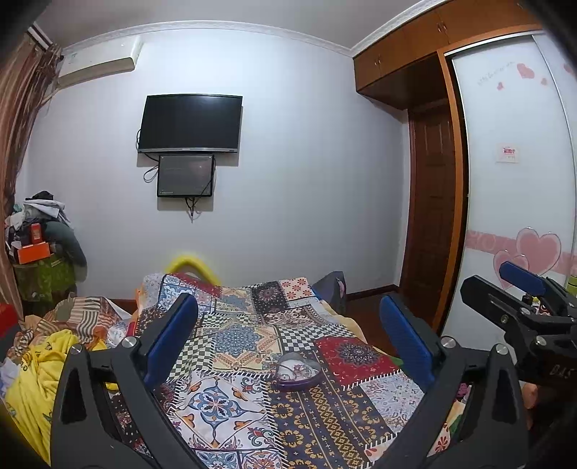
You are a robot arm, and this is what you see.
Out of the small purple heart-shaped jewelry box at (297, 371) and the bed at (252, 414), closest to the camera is the bed.
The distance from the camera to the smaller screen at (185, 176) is 1.34 metres.
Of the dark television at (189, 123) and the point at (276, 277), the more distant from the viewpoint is the point at (276, 277).
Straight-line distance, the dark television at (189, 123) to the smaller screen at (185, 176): 0.38 metres.
